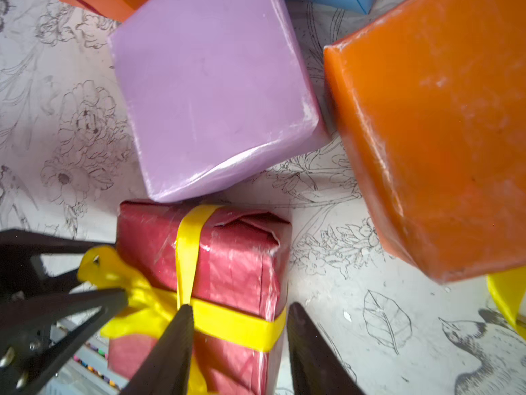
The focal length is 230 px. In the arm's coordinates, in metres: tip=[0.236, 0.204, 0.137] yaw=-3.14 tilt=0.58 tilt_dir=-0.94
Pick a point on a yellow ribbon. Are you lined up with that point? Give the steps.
Yellow ribbon: pixel (509, 282)
Going straight down, the gripper lands at: (269, 275)
Error right in the image ~ 0.150 m
Error up in the image ~ -0.008 m
Image right, in the arm's axes = (cos(yaw), sin(yaw)) = (cos(-3.14), sin(-3.14)) = (-1.000, -0.002)
Image up, in the arm's axes = (-sin(yaw), cos(yaw)) = (0.002, -1.000)
Move = error right * image right + error up * image up = 0.150 * (-1.000, -0.002) + (-0.008) * (0.002, -1.000) = (-0.150, 0.008) m
Goal = tip + move = (0.236, 0.204) + (-0.150, 0.008) = (0.086, 0.212) m
Length of the move = sqrt((-0.150)**2 + 0.008**2) = 0.150 m
Lined up (within 0.02 m)? 0.150 >= 0.02, so no
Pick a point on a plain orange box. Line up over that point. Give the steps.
Plain orange box: pixel (448, 80)
Going straight down, the gripper lands at: (269, 275)
Error right in the image ~ 0.086 m
Error up in the image ~ 0.099 m
Image right, in the arm's axes = (cos(yaw), sin(yaw)) = (cos(-3.14), sin(-3.14)) = (-1.000, -0.002)
Image up, in the arm's axes = (-sin(yaw), cos(yaw)) = (0.002, -1.000)
Move = error right * image right + error up * image up = 0.086 * (-1.000, -0.002) + 0.099 * (0.002, -1.000) = (-0.086, -0.099) m
Goal = tip + move = (0.236, 0.204) + (-0.086, -0.099) = (0.150, 0.105) m
Length of the move = sqrt((-0.086)**2 + (-0.099)**2) = 0.131 m
Already lined up (within 0.02 m)? 0.131 >= 0.02, so no
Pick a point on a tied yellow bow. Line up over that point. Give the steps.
Tied yellow bow: pixel (154, 304)
Going straight down, the gripper lands at: (269, 275)
Error right in the image ~ -0.084 m
Error up in the image ~ -0.029 m
Image right, in the arm's axes = (cos(yaw), sin(yaw)) = (cos(-3.14), sin(-3.14)) = (-1.000, -0.002)
Image up, in the arm's axes = (-sin(yaw), cos(yaw)) = (0.002, -1.000)
Move = error right * image right + error up * image up = -0.084 * (-1.000, -0.002) + (-0.029) * (0.002, -1.000) = (0.084, 0.029) m
Goal = tip + move = (0.236, 0.204) + (0.084, 0.029) = (0.320, 0.233) m
Length of the move = sqrt(0.084**2 + 0.029**2) = 0.089 m
Already lined up (within 0.02 m)? 0.089 >= 0.02, so no
